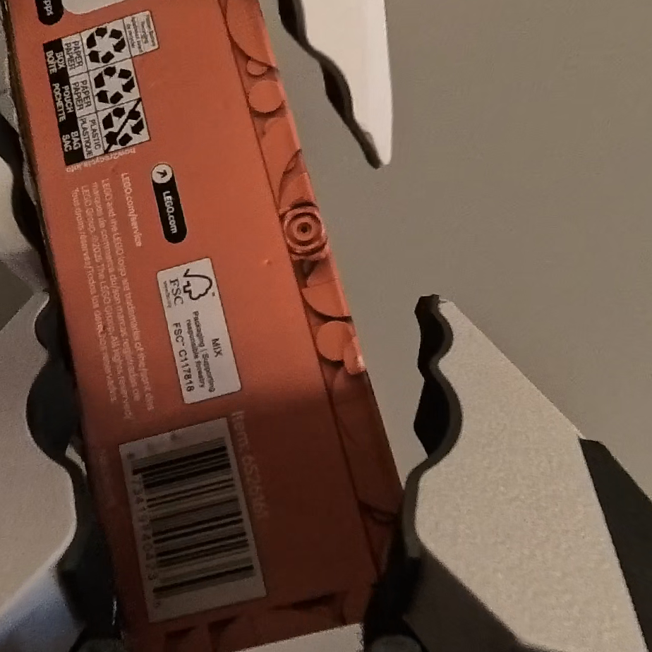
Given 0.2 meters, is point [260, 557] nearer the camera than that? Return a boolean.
true
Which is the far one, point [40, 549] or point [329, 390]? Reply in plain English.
Of point [40, 549] and point [329, 390], the more remote from the camera is point [329, 390].
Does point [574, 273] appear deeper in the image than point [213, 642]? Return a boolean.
true
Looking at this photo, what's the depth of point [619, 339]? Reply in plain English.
From the lens, point [619, 339] is about 0.377 meters away.
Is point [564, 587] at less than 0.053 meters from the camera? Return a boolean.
false
